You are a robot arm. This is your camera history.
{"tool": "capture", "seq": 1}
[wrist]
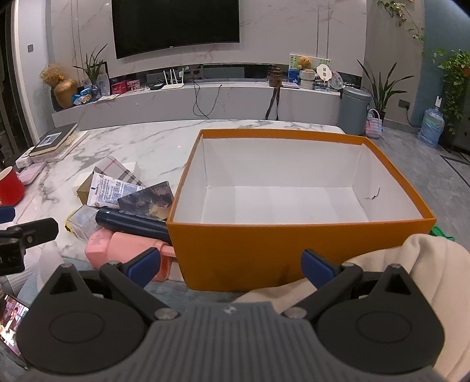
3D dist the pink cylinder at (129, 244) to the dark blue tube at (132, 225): 34 mm
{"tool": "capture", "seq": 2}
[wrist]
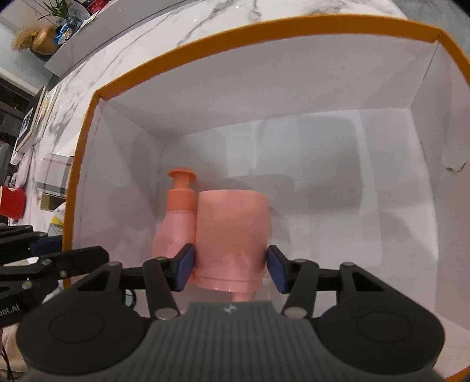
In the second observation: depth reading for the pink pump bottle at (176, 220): 181 mm
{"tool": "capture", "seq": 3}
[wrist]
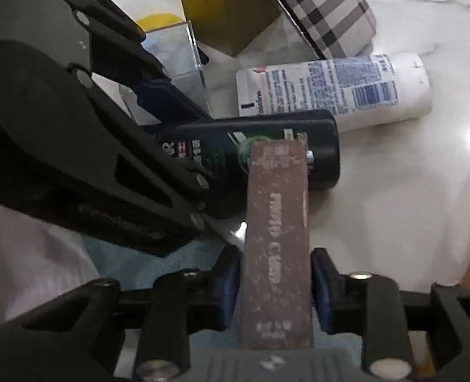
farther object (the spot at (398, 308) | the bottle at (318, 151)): the bottle at (318, 151)
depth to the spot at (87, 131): 101 mm
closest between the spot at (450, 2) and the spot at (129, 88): the spot at (129, 88)
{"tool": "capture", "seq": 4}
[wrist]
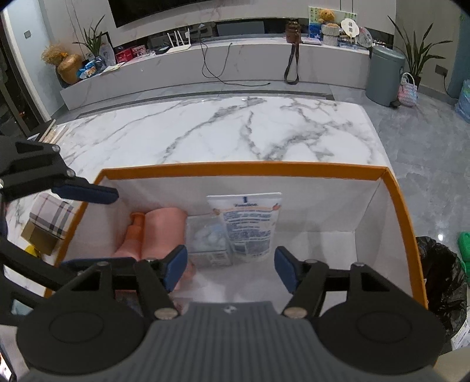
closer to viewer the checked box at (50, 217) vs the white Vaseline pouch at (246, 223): the white Vaseline pouch
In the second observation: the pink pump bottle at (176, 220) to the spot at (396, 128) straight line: 226 mm
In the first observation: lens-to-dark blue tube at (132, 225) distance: 270 mm
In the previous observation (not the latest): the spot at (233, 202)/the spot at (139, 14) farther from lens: the spot at (139, 14)
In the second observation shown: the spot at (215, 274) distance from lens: 127 mm
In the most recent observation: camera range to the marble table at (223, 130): 424 mm
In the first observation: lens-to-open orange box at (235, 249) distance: 195 mm
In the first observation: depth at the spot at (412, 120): 1764 mm
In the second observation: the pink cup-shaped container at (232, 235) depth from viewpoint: 131 mm
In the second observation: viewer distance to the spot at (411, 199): 149 mm
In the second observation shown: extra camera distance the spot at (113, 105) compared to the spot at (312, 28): 66 mm
